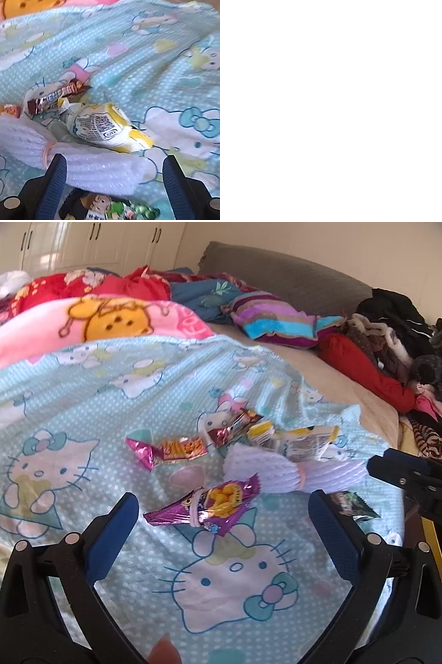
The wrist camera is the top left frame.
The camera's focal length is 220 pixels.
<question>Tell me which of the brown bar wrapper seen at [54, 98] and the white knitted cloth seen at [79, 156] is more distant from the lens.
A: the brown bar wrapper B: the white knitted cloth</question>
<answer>A</answer>
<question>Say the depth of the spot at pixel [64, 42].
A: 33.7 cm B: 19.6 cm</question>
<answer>A</answer>
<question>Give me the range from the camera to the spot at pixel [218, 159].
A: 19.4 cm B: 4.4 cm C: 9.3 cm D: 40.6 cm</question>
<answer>A</answer>
